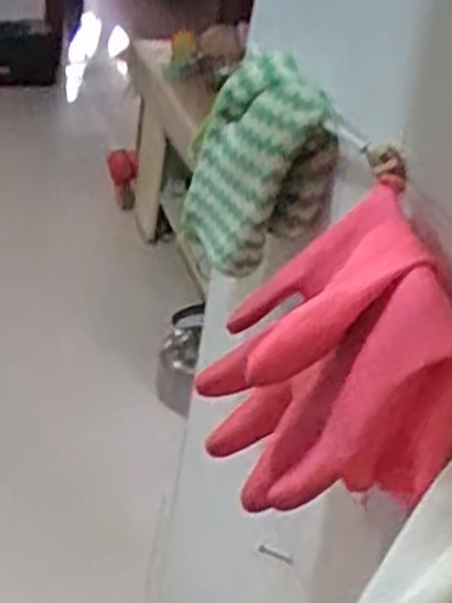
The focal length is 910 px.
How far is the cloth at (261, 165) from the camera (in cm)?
64.7
